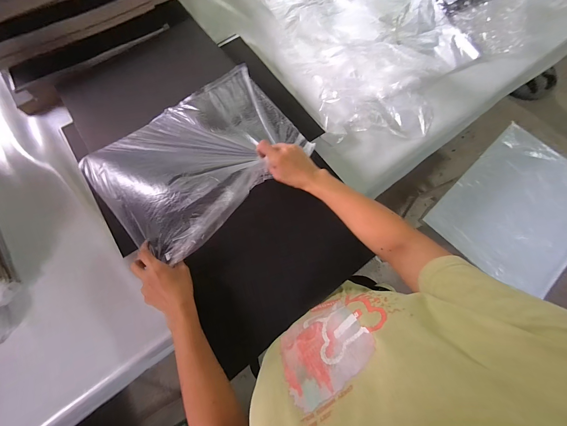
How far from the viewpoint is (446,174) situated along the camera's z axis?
1429 mm

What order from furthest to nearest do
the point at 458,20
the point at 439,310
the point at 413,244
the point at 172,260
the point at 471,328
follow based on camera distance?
the point at 458,20, the point at 172,260, the point at 413,244, the point at 439,310, the point at 471,328

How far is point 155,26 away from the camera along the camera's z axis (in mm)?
678

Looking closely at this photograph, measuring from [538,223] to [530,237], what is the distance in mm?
55

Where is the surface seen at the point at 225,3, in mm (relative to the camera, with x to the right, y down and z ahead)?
(-174, -623, 784)

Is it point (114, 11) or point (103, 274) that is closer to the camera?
point (103, 274)

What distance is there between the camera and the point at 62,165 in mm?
627

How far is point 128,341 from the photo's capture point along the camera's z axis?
0.527 metres

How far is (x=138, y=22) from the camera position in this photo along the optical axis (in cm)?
66.6

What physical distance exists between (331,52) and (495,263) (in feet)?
2.451

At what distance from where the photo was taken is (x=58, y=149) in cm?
64.1

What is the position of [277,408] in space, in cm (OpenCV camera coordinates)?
(-0.6, 18.4, 24.8)

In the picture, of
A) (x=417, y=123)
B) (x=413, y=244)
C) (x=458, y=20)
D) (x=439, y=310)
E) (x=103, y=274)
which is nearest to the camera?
(x=439, y=310)

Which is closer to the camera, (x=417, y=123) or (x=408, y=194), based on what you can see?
(x=417, y=123)

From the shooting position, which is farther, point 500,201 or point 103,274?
point 500,201

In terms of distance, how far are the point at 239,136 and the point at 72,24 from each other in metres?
0.498

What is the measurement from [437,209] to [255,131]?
61.3cm

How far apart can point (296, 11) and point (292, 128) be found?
440mm

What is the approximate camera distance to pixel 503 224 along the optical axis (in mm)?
811

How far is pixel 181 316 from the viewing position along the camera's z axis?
400 millimetres

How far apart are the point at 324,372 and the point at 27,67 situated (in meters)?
0.894

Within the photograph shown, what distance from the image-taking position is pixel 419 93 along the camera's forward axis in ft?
2.139

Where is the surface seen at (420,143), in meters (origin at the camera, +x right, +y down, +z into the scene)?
(0.336, -0.170, 0.647)
